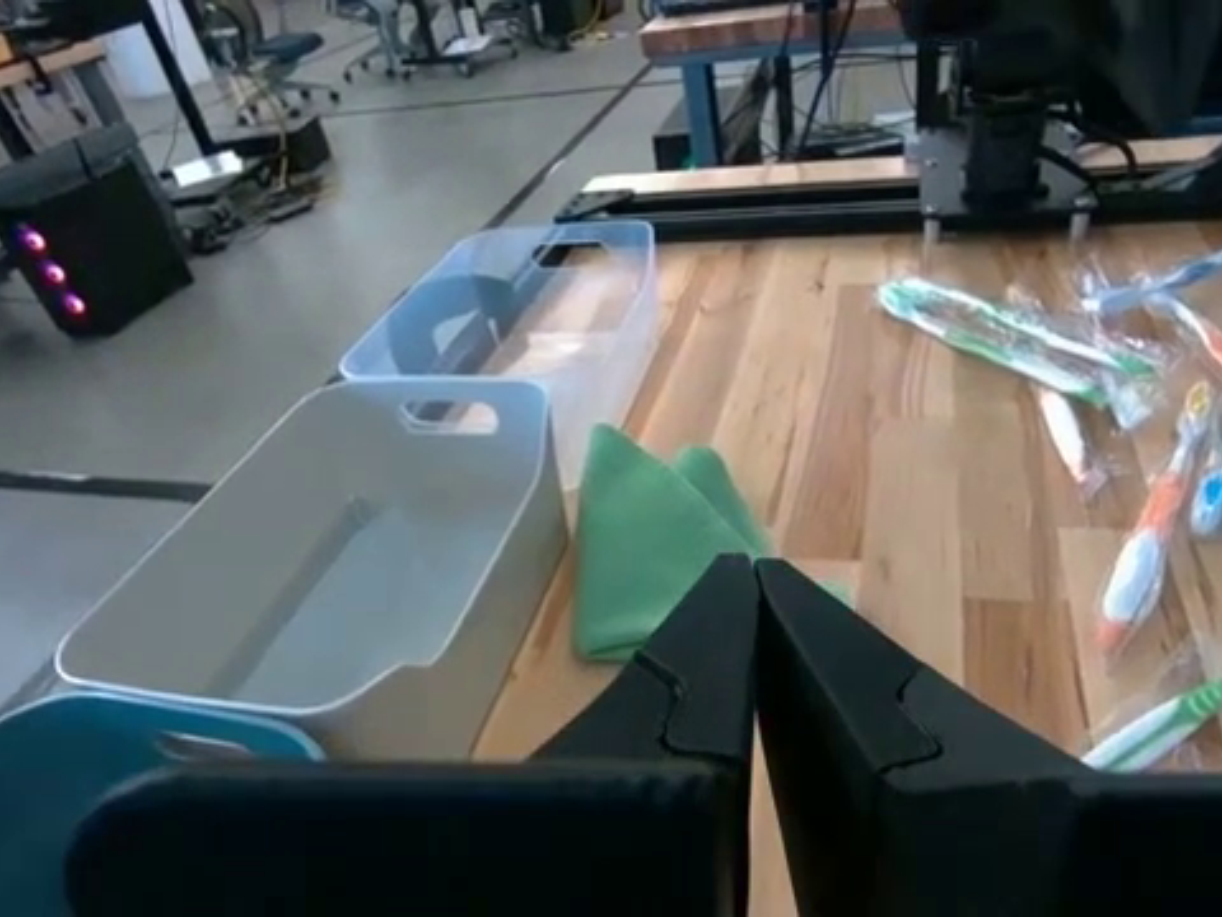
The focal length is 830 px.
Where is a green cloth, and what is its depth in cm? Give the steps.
Pixel: (663, 518)
Edges: (576, 541), (769, 547)
Apparent size = √((769 − 576)² + (547 − 541)²) = 193 px
Physical size ≈ 9.3 cm
Depth = focal length × physical size ÷ apparent size = 830 × 9.3 ÷ 193 = 40.0 cm
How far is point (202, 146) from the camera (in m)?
4.245
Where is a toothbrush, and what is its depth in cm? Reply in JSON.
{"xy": [1126, 752], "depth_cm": 28.7}
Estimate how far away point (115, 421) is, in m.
2.502
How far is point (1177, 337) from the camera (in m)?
0.486
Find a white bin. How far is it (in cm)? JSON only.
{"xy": [324, 610], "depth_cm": 40.7}
